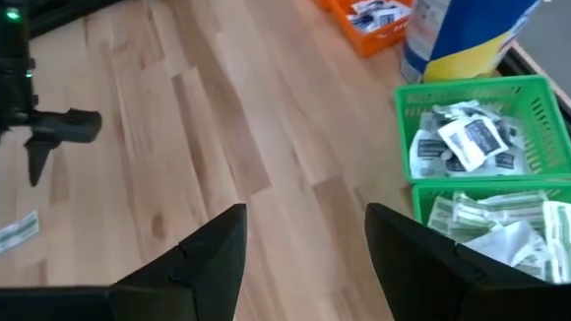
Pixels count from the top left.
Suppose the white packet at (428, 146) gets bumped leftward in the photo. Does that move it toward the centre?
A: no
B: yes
B
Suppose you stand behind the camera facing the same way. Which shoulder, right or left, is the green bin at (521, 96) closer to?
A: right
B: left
A
